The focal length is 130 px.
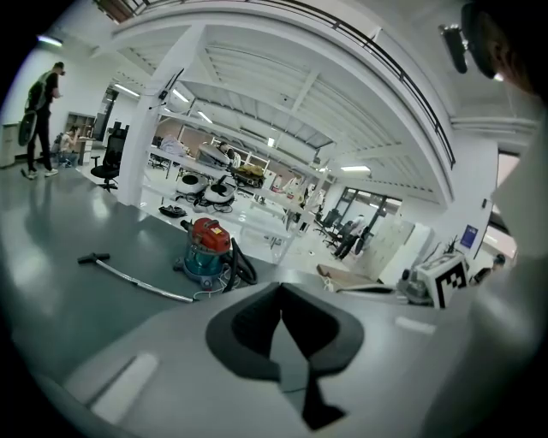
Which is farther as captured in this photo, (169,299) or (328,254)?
(328,254)

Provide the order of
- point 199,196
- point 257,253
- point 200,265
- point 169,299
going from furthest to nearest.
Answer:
1. point 257,253
2. point 199,196
3. point 200,265
4. point 169,299

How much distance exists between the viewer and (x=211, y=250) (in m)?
0.786

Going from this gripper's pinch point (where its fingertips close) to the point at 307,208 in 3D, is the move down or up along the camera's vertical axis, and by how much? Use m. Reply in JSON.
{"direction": "up", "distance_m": 0.175}

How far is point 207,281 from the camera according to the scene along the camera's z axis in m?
0.812

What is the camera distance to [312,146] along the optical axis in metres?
1.711

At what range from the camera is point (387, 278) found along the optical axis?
7.619ft

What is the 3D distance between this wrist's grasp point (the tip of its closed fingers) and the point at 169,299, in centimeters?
97.8

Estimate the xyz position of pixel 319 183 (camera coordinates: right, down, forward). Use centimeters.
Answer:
(47.0, -38.7, 132.6)

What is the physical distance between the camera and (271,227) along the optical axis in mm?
1610

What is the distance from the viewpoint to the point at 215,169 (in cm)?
144.0

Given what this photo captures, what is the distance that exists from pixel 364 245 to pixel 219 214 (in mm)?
3935

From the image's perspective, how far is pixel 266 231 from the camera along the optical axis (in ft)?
4.774

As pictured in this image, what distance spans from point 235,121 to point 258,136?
1100 mm

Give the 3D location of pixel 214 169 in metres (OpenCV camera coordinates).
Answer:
(-0.746, -0.600, 1.416)

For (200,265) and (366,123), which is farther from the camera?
(366,123)

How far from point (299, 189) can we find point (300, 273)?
3.447ft

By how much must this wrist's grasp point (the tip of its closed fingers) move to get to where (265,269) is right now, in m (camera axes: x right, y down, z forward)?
(-0.125, 0.509, 1.284)

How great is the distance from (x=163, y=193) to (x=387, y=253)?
4.525m

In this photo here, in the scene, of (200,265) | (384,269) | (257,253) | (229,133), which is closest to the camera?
(200,265)

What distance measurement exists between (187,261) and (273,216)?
1.471 meters

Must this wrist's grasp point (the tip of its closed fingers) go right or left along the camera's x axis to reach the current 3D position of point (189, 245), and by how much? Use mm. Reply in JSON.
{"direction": "left", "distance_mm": 594}

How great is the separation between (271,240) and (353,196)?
13.654 ft

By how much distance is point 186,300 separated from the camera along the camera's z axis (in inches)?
26.54

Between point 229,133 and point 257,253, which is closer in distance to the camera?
point 229,133

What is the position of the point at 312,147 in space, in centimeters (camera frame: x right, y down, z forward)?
(54.0, -105.8, 171.7)

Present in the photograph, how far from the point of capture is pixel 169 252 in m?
0.936
